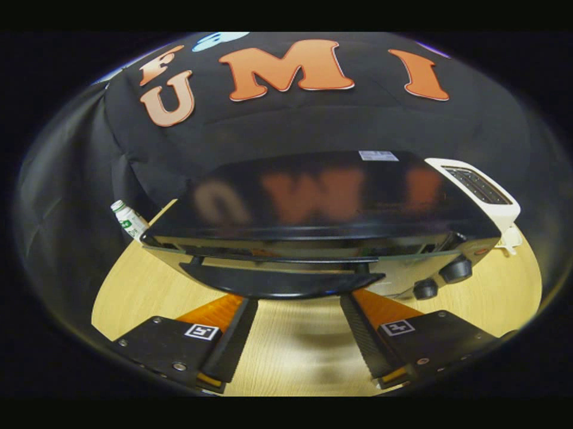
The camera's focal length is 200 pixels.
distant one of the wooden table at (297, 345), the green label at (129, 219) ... The green label.
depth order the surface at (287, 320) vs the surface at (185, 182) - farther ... The surface at (185, 182).
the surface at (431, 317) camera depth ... 0.065 m.
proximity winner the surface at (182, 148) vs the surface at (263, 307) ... The surface at (263, 307).
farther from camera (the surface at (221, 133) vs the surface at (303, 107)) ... The surface at (221, 133).
